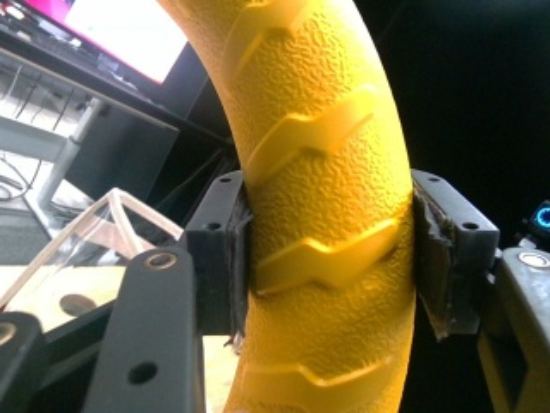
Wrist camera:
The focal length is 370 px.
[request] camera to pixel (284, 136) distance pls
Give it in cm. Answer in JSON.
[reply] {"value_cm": 8.4}
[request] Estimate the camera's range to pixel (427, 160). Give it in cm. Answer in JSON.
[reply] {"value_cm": 123.1}
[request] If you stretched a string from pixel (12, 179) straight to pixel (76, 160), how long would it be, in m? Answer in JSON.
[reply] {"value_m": 0.303}
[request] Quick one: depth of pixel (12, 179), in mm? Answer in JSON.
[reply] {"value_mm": 1918}
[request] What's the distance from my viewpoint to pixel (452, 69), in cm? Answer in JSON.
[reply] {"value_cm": 119.8}
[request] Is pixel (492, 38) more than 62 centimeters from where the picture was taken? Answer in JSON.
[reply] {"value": true}
